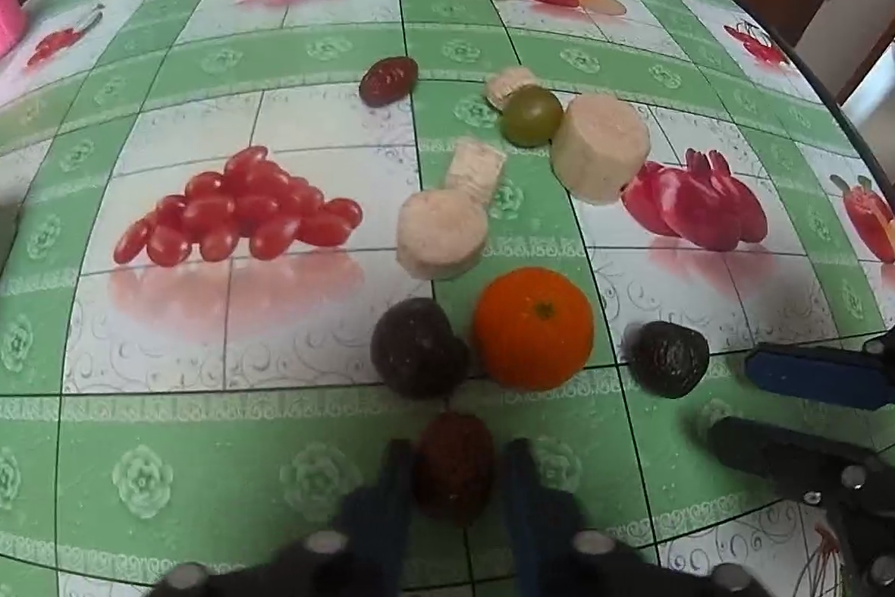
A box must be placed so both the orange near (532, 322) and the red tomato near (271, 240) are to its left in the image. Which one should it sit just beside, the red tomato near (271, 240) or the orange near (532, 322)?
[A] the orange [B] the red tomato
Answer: [A]
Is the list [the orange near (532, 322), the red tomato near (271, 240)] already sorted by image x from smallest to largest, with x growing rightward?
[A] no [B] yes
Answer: [A]
